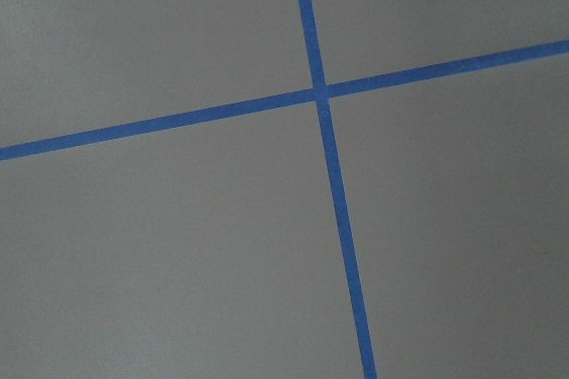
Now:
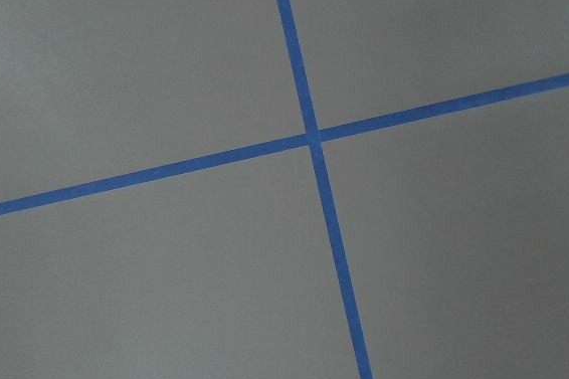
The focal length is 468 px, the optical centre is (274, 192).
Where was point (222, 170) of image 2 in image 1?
[224, 123]
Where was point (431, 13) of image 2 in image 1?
out of view
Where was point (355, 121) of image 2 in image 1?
[365, 77]
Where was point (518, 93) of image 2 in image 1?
[534, 55]
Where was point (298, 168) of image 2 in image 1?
[303, 124]
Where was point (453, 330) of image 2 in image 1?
[455, 296]
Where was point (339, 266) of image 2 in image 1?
[341, 228]
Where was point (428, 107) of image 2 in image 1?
[442, 65]
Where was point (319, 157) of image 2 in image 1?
[325, 113]
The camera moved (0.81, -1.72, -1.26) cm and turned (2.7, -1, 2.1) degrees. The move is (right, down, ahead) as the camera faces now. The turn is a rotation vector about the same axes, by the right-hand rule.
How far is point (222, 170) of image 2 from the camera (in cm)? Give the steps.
Same point in image 1: (224, 123)
Lens distortion: small
Without the rotation = (224, 123) rotated by (-2.7, 1, -2.1) degrees = (230, 147)
Disparity in y = 147 − 170 = -23 px
Pixels from centre = 147 − 192 = -45 px
Depth = (focal length × move down − pixels from centre × move ahead) ÷ disparity = (468 × (-1.72) − (-45) × (-1.26)) ÷ (-23) = (-804.96 − 56.7) ÷ (-23) = -861.66 ÷ (-23) = 37.5 cm
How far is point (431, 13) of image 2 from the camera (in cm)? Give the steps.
Same point in image 1: out of view, so can't triangulate
Depth by eye ≈ 36.7 cm
